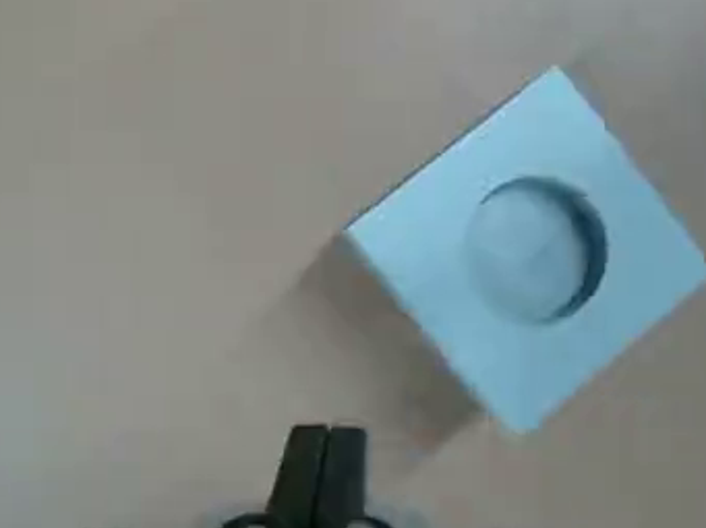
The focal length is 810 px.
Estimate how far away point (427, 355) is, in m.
0.35
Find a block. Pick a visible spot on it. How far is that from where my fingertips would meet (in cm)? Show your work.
Where the fingertips would meet: at (333, 468), depth: about 15.6 cm
Block: at (526, 274), depth: about 28.5 cm
Forward = object depth - fingertip depth = 28.5 - 15.6 = 12.9 cm
Right of the fingertips: about 6.2 cm
Down from the fingertips: about -2.7 cm
Distance = sqrt(forward^2 + right^2 + down^2) = sqrt(12.9^2 + 6.2^2 + (-2.7)^2) = 14.6 cm
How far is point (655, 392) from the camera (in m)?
0.36
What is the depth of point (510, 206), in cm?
28.6
